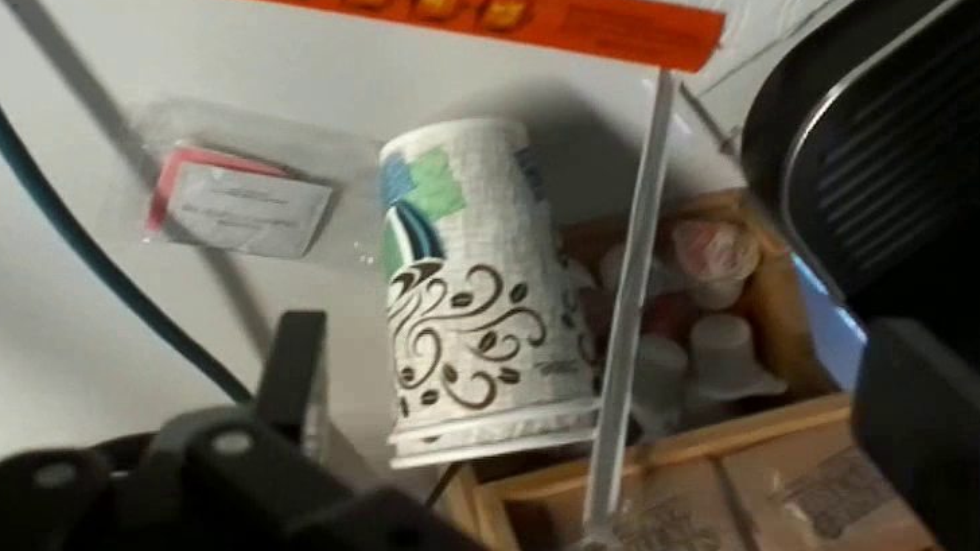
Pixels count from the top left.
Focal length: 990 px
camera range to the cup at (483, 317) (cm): 35
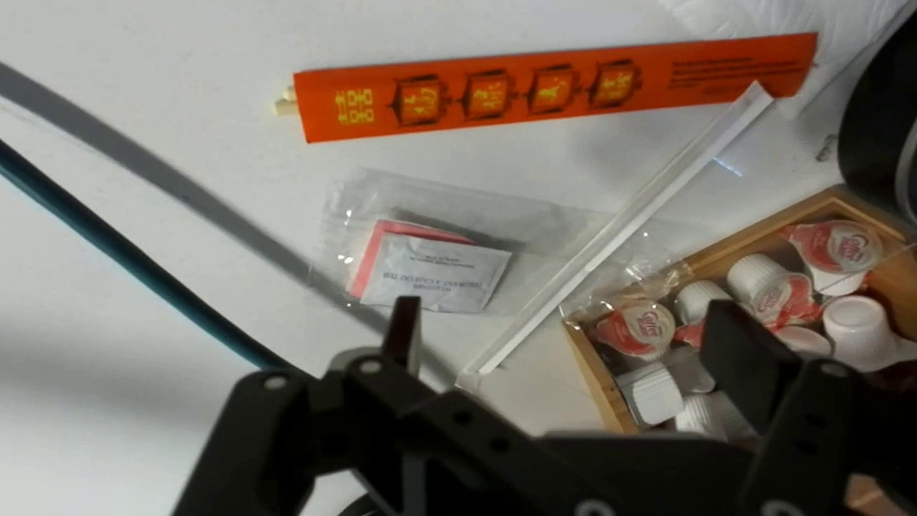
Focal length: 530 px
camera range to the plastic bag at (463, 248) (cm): 25
